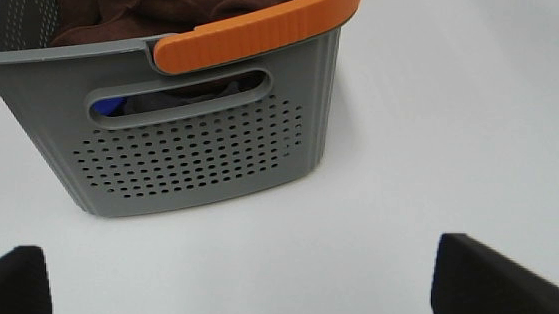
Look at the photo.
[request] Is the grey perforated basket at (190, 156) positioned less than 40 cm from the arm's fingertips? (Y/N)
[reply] Y
